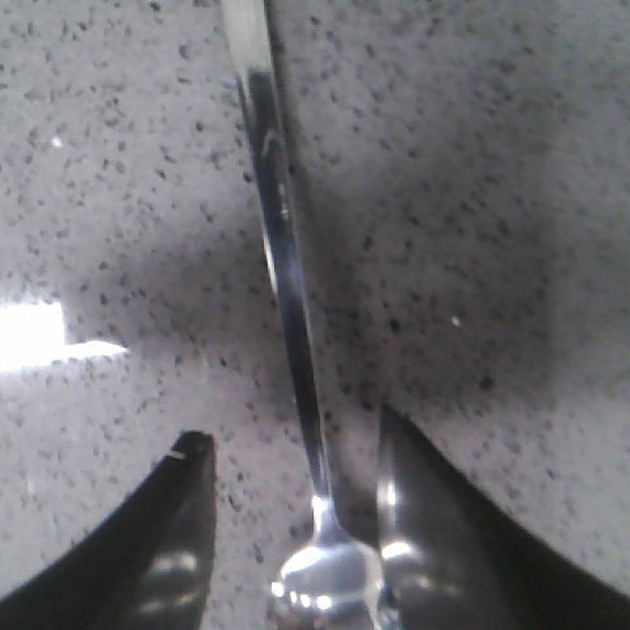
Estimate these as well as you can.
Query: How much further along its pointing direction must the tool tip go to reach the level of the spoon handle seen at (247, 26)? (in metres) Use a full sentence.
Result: For the fingertips to be even with the spoon handle seen at (247, 26), the arm must advance 0.049 metres.
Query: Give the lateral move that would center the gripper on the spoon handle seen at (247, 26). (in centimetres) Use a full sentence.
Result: The TCP must translate sideways to align with the spoon handle seen at (247, 26), by 1.2 centimetres left.
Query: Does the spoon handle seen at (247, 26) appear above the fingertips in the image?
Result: Yes.
